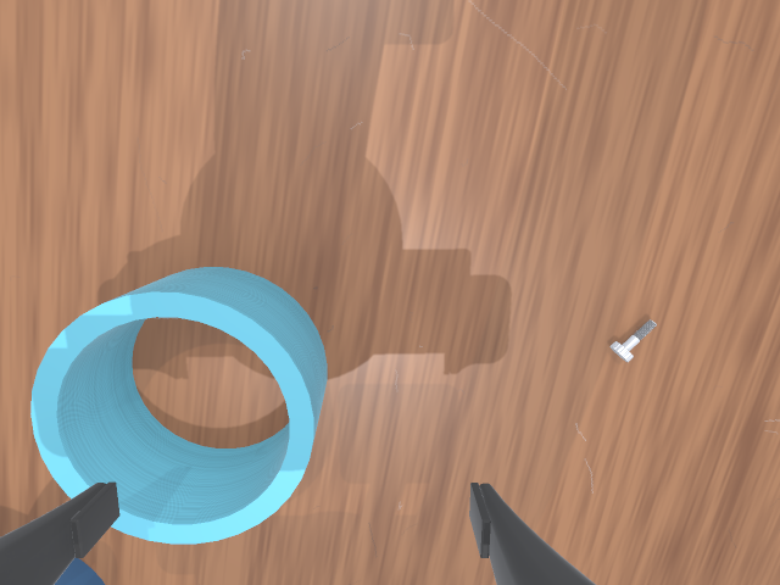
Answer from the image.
**What's the remaining forward stroke to the roll of tape located at <141, 452>, in inches? Round it.**
2

**Which way should the end effector shift to line up with the roll of tape located at <141, 452>, left or right?**
left

**Looking at the image, how far left or right of the fingertips is the bolt located at <633, 341>, in inches? Round it. Positive means right.**
5

